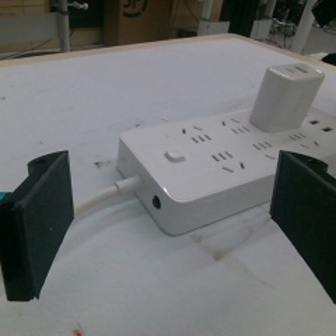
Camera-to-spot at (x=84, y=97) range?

340 millimeters

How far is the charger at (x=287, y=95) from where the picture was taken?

245 millimeters

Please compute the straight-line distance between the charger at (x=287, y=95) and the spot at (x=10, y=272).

233 millimeters

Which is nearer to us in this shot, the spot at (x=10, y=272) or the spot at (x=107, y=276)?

the spot at (x=10, y=272)

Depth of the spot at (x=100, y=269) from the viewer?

168 millimeters

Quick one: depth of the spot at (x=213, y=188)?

195 millimeters

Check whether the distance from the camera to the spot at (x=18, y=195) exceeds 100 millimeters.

no

